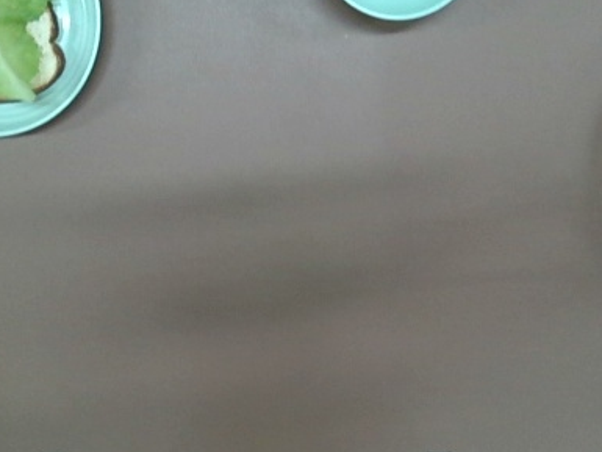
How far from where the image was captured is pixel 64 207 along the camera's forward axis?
543mm

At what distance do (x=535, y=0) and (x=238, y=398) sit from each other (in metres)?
0.454

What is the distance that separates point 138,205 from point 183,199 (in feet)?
0.137

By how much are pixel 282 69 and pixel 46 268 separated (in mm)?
282

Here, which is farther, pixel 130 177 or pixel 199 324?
pixel 199 324

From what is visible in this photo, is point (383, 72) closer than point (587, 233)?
Yes

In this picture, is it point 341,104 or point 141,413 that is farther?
point 141,413

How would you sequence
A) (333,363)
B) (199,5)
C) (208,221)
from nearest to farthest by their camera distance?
(199,5)
(208,221)
(333,363)

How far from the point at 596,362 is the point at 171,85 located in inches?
19.35

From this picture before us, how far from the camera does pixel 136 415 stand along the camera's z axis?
0.594 metres

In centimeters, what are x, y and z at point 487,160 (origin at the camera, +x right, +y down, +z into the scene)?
(16.9, -6.0, 55.6)

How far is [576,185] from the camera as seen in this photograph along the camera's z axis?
56.6 centimetres

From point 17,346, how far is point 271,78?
13.71 inches

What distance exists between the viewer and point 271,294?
57.2 cm

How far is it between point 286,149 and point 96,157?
0.170 meters

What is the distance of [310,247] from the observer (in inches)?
22.21

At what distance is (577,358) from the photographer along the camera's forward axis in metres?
0.608

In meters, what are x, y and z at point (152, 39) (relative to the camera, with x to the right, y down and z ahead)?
(-0.127, -0.158, 0.515)

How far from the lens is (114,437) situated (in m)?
0.598

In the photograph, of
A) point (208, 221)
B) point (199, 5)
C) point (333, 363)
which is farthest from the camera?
point (333, 363)

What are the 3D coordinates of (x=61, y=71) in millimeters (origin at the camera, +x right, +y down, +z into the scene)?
(-202, -130, 506)

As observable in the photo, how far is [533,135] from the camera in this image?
55.3cm

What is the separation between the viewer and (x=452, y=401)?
2.000 feet
